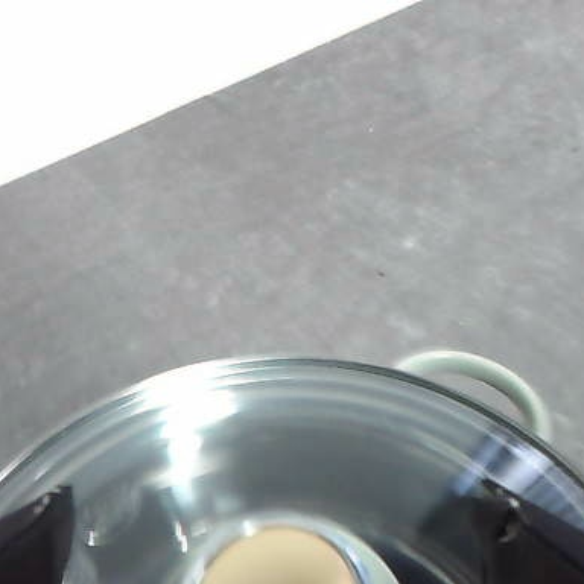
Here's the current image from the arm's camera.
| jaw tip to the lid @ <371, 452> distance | 13.5 cm |
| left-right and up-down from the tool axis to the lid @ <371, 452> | right: 3.6 cm, down: 5.1 cm |
